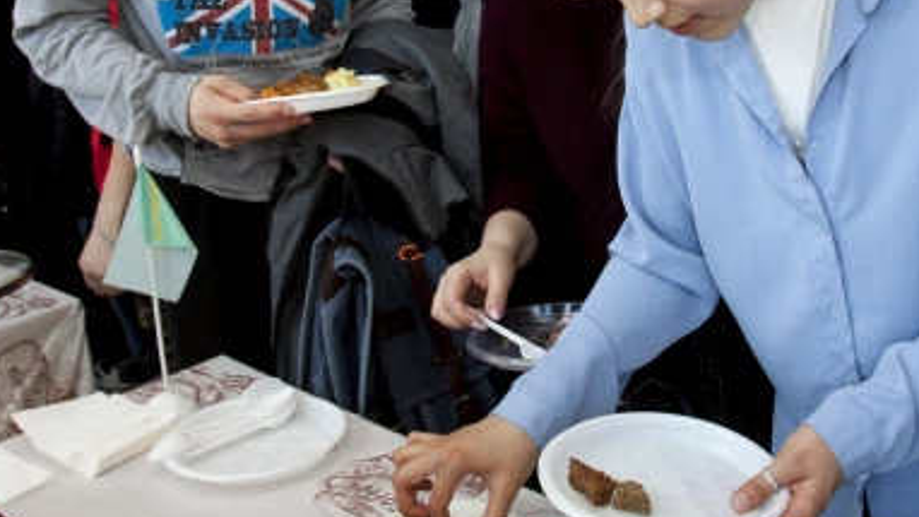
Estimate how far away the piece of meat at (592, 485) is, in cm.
101.3
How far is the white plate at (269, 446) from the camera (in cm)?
130.2
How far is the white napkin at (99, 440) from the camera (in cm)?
132.5
